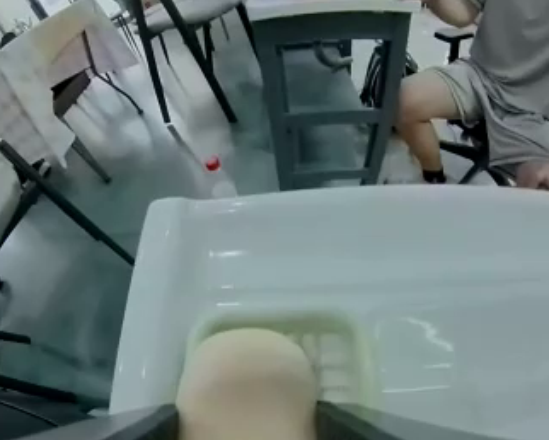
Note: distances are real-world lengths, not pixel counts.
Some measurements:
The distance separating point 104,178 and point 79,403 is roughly 89 cm.
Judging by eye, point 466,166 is 116 cm from the camera.
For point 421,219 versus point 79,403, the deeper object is point 79,403.
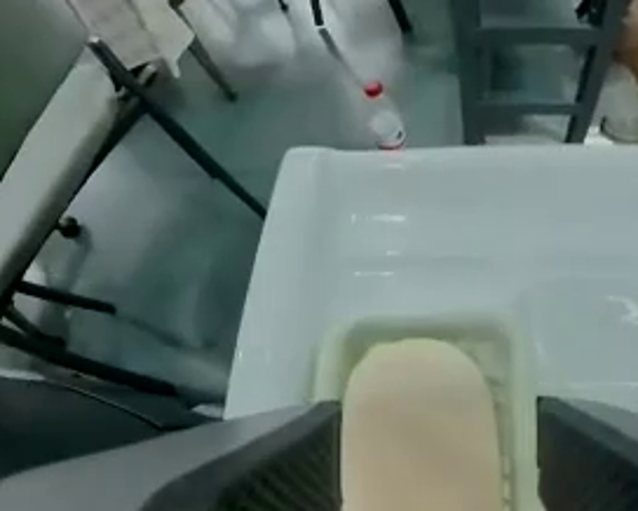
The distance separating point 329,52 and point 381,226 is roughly 111 cm.
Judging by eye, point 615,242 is 12 cm from the camera.
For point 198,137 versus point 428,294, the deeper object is point 198,137.
